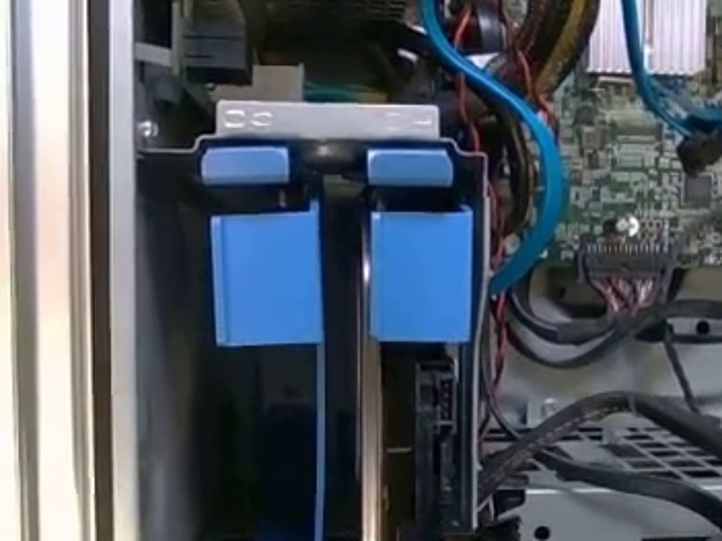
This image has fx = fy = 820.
estimated depth of the disk at (x=422, y=428) = 17.1 cm
the surface at (x=595, y=7) range from camera = 24.2 cm
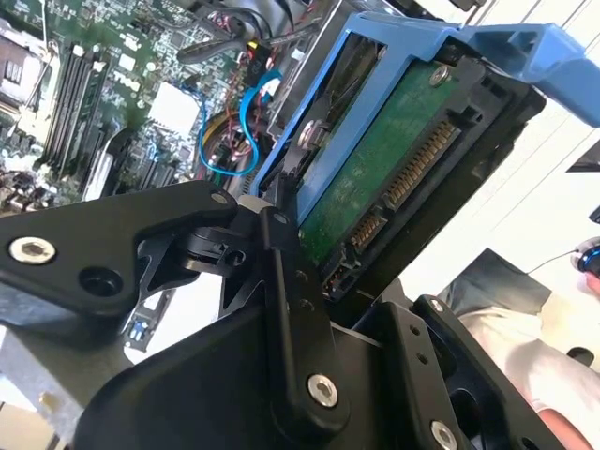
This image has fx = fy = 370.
estimated depth of the surface at (x=382, y=352) = 9.5 cm
the disk at (x=384, y=179) range from camera = 10.4 cm
